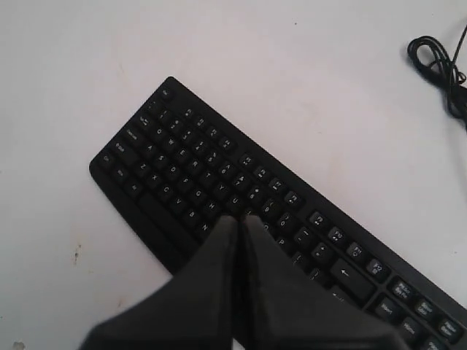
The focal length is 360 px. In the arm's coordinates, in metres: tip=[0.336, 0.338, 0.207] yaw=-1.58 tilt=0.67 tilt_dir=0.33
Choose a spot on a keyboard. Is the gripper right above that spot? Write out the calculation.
Keyboard: pixel (179, 168)
Going straight down, the gripper lands at: (290, 260)
Error right in the image ≈ -0.106 m
Error up in the image ≈ 0.087 m
Image right, in the arm's axes = (cos(yaw), sin(yaw)) = (cos(-1.58), sin(-1.58)) = (-0.009, -1.000)
Image up, in the arm's axes = (-sin(yaw), cos(yaw)) = (1.000, -0.009)
Move = error right × image right + error up × image up = -0.106 × (-0.009, -1.000) + 0.087 × (1.000, -0.009) = (0.088, 0.105) m
Target = tip + move = (0.336, 0.338) + (0.088, 0.105) = (0.424, 0.443) m
Length of the move = √(0.088² + 0.105²) = 0.137 m
Lined up (within 0.02 m)? 0.137 ≥ 0.02, so no
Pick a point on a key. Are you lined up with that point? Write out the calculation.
Key: pixel (359, 286)
Going straight down, the gripper lands at: (290, 260)
Error right in the image ≈ 0.054 m
Error up in the image ≈ -0.019 m
Image right, in the arm's axes = (cos(yaw), sin(yaw)) = (cos(-1.58), sin(-1.58)) = (-0.009, -1.000)
Image up, in the arm's axes = (-sin(yaw), cos(yaw)) = (1.000, -0.009)
Move = error right × image right + error up × image up = 0.054 × (-0.009, -1.000) + (-0.019) × (1.000, -0.009) = (-0.019, -0.054) m
Target = tip + move = (0.336, 0.338) + (-0.019, -0.054) = (0.317, 0.284) m
Length of the move = √((-0.019)² + (-0.054)²) = 0.057 m
Lined up (within 0.02 m)? 0.057 ≥ 0.02, so no
